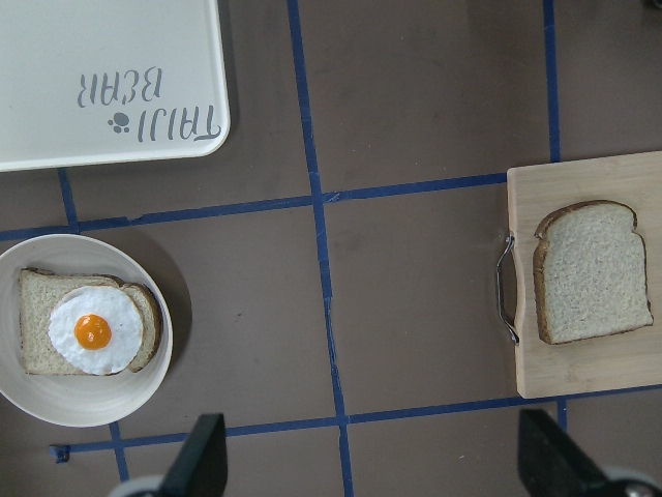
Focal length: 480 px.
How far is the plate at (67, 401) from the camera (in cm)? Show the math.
True size ≈ 19.8 cm
Edges: (86, 237), (86, 426)
Apparent size = 426 - 237 = 189 px
Distance = focal length · true size / apparent size = 480 · 19.8 / 189 = 50.3 cm
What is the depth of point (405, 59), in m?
0.452
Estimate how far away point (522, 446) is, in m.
0.143
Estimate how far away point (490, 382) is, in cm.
51.0
